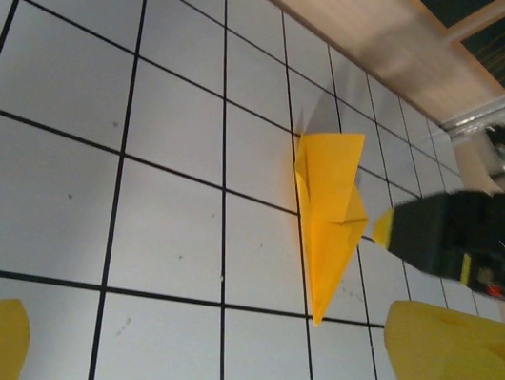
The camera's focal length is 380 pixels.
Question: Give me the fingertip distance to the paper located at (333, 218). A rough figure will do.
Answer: 12 inches

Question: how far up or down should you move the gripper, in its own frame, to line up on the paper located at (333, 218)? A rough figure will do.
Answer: 5 inches down

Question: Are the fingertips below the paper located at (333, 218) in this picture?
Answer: yes

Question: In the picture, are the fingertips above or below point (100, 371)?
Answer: above

